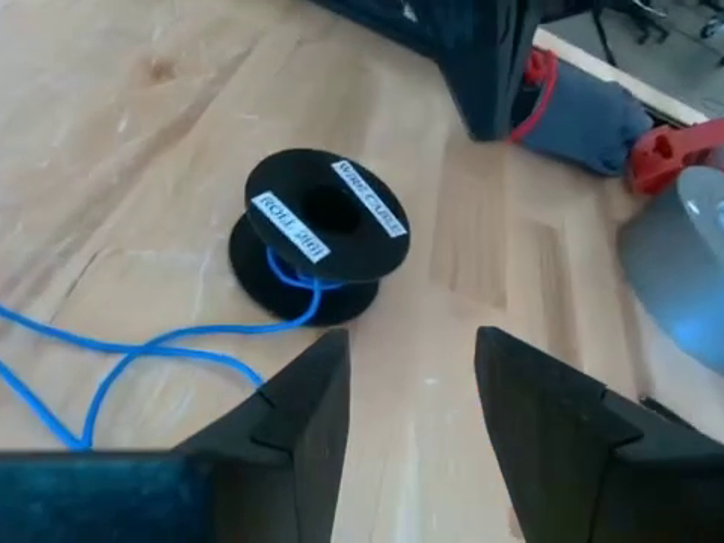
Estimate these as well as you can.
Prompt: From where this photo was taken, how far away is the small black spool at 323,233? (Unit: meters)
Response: Looks like 0.183 meters.

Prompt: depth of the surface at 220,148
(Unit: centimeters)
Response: Looks like 23.2 centimeters.

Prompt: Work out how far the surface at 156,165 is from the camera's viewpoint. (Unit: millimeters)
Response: The depth is 212 millimeters.

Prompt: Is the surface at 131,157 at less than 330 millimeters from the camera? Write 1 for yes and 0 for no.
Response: 1

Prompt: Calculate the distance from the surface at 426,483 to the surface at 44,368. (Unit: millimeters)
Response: approx 132 millimeters

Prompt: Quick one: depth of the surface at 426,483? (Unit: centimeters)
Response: I'd say 17.5 centimeters.

